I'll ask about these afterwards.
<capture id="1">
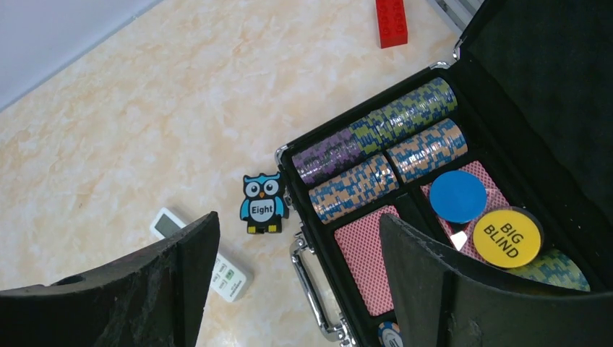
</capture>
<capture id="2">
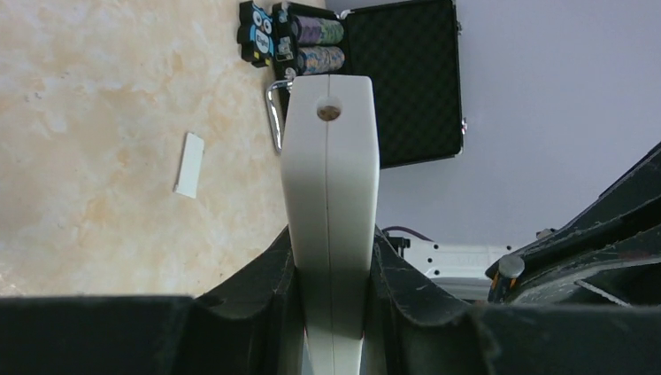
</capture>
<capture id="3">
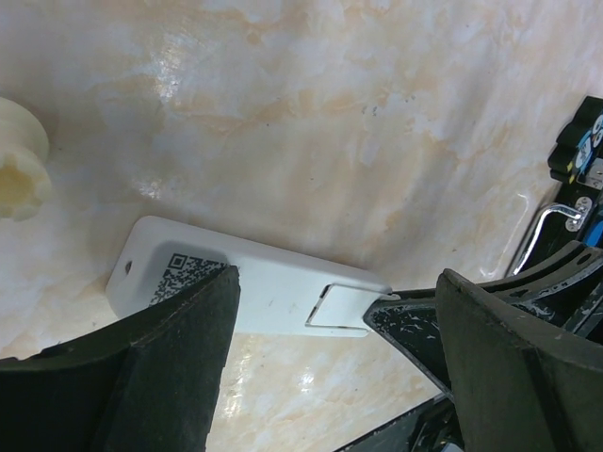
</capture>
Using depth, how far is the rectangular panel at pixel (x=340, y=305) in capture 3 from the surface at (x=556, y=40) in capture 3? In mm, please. ~243 millimetres
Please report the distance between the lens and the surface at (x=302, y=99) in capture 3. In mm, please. ~165 millimetres
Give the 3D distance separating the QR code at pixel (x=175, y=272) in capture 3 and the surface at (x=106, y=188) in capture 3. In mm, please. ~35 millimetres
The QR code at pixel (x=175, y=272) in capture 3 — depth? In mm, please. ~142 millimetres
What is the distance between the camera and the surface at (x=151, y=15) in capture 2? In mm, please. ~338 millimetres
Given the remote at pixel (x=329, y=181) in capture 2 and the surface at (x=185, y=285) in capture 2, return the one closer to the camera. The remote at pixel (x=329, y=181) in capture 2
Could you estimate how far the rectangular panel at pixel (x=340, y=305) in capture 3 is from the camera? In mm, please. ~207 millimetres
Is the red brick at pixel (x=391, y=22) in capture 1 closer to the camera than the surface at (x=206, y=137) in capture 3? Nope
